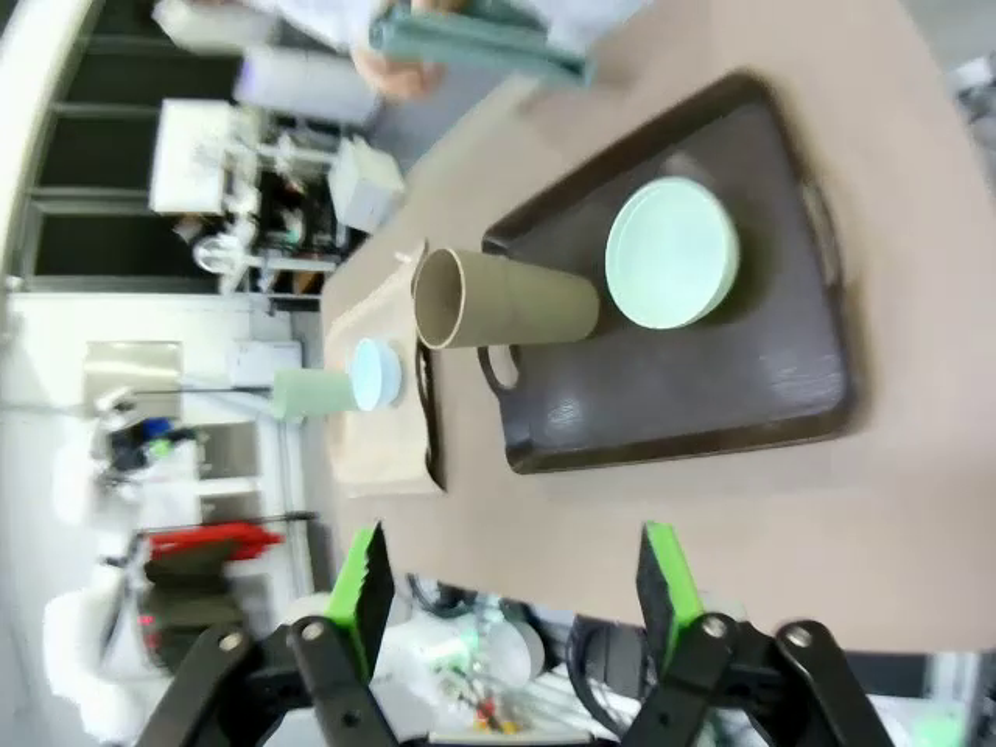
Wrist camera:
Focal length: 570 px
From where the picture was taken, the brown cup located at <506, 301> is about 46.2 centimetres away.
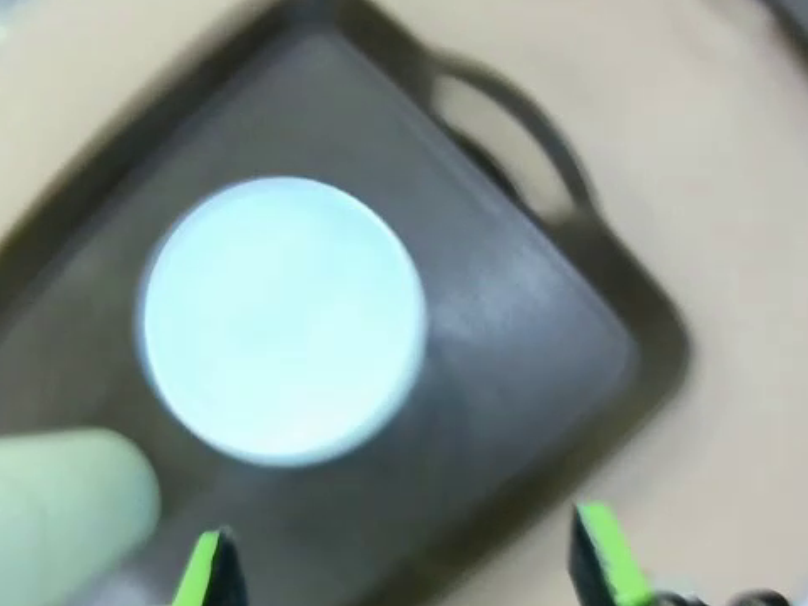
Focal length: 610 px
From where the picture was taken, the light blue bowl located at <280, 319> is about 24.6 centimetres away.
